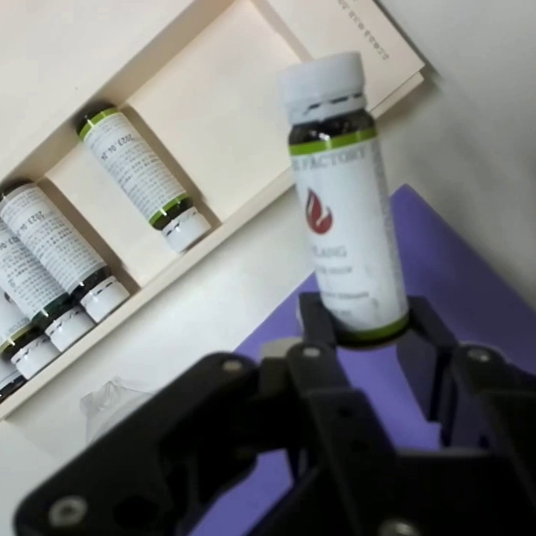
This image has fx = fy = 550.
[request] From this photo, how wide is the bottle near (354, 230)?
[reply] 2.3 centimeters
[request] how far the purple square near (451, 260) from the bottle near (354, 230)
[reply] 14.9 centimeters
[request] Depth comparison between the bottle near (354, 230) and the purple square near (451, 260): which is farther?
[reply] the purple square
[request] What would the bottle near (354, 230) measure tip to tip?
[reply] 7.6 centimeters
